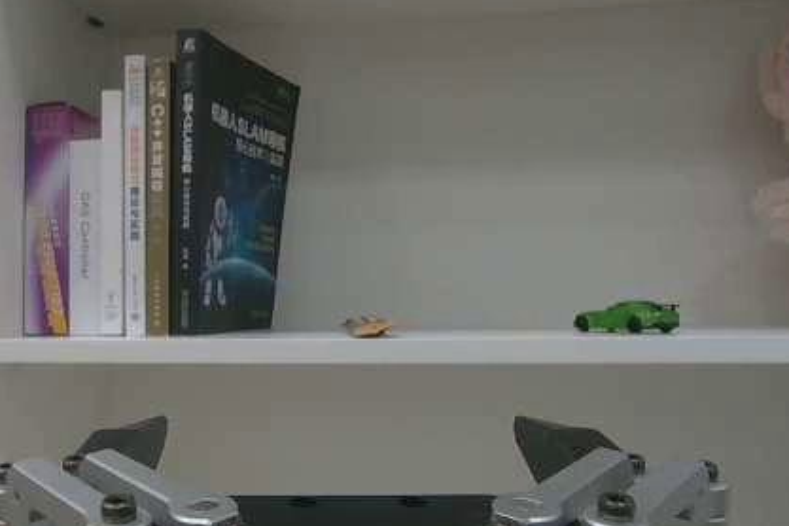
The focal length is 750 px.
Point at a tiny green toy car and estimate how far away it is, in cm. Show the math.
Position in the image: (625, 315)
Endpoints: (576, 316), (680, 316)
Apparent size = 680 − 576 = 104 px
Real size ≈ 7.6 cm
Depth = focal length × real size / apparent size = 750 × 7.6 / 104 = 54.8 cm
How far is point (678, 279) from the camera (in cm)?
72.6
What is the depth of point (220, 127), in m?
0.659
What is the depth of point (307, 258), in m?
0.787
